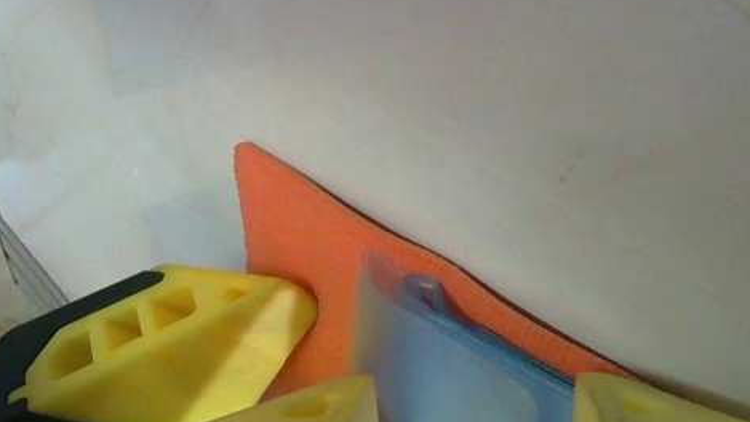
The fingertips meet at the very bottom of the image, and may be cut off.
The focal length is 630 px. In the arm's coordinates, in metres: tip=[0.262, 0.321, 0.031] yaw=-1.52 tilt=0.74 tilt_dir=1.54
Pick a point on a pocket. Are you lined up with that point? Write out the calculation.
Pocket: pixel (440, 342)
Going straight down, the gripper lands at: (542, 352)
Error right in the picture ≈ -0.020 m
Error up in the picture ≈ -0.007 m
Picture right, in the arm's axes = (cos(yaw), sin(yaw)) = (cos(-1.52), sin(-1.52)) = (0.051, -0.999)
Picture up, in the arm's axes = (-sin(yaw), cos(yaw)) = (0.999, 0.051)
Move = error right × picture right + error up × picture up = -0.020 × (0.051, -0.999) + (-0.007) × (0.999, 0.051) = (-0.008, 0.020) m
Goal = tip + move = (0.262, 0.321) + (-0.008, 0.020) = (0.254, 0.341) m
Length of the move = √((-0.008)² + 0.020²) = 0.022 m
Lined up (within 0.02 m)? 0.022 ≥ 0.02, so no
